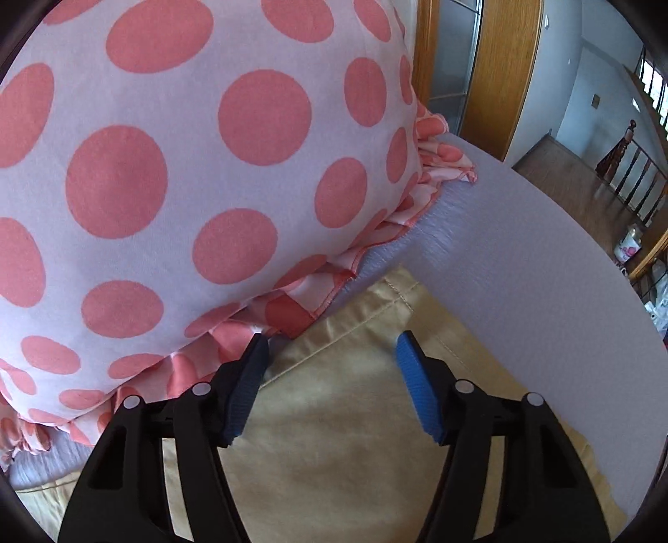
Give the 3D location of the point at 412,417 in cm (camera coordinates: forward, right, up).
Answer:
(10.4, 3.7, -6.9)

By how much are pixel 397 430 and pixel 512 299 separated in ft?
0.364

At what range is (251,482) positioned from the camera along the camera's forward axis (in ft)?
0.282

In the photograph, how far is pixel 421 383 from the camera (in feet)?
0.275

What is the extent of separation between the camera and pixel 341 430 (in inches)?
4.04

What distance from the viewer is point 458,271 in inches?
5.96

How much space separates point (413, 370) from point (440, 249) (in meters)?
0.095

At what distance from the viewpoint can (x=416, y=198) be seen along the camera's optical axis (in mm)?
179

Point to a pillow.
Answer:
(167, 167)

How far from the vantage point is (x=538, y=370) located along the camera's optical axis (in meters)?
0.111

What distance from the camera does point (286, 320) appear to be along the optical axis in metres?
0.131

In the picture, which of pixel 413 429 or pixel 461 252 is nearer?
pixel 413 429

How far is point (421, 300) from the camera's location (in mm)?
140

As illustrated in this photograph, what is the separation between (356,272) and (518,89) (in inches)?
52.19

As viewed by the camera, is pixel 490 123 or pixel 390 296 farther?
pixel 490 123

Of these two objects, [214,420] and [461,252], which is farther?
[461,252]

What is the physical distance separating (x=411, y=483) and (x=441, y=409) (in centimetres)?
5.9

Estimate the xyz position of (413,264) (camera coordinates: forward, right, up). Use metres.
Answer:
(0.155, 0.050, 0.005)
